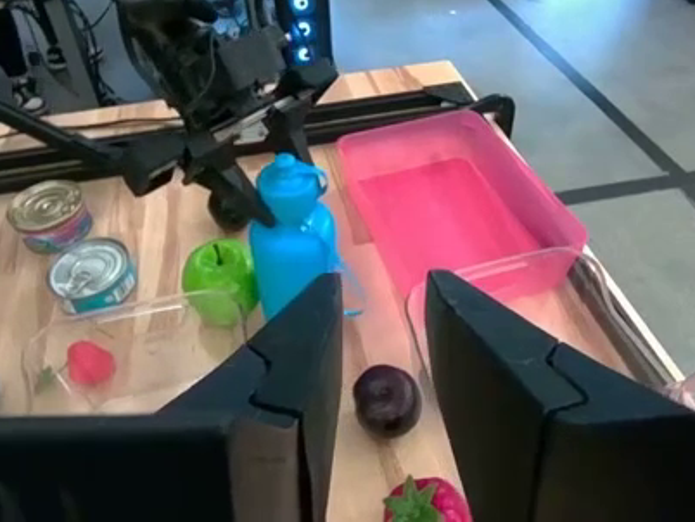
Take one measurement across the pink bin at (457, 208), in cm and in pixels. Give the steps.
Actual span ≈ 19.6 cm
Opposite edges: (369, 229), (548, 189)
Span in pixels = √((548 − 369)² + (229 − 189)²) = 183 px
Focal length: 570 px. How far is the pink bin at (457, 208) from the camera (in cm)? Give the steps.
Depth = focal length × actual span ÷ span in pixels = 570 × 19.6 ÷ 183 = 61.0 cm
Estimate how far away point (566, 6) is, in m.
3.269
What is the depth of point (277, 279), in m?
0.459
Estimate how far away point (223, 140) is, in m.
0.421
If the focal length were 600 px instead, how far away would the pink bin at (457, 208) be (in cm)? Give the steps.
Depth = focal length × actual span ÷ span in pixels = 600 × 19.6 ÷ 183 = 64.3 cm
